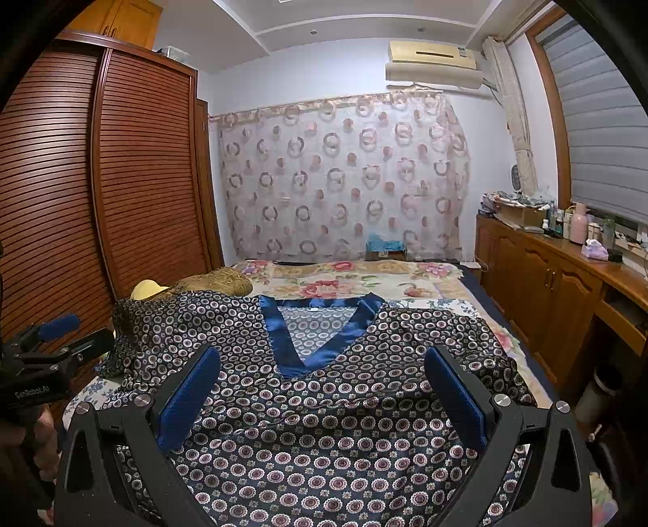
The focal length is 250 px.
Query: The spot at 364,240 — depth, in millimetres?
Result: 2237 mm
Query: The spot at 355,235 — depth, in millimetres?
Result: 2238 mm
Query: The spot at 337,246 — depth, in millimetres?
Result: 2295 mm
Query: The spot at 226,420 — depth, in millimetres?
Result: 251 mm
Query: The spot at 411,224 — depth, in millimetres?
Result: 2100 mm
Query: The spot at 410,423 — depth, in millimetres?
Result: 238 mm
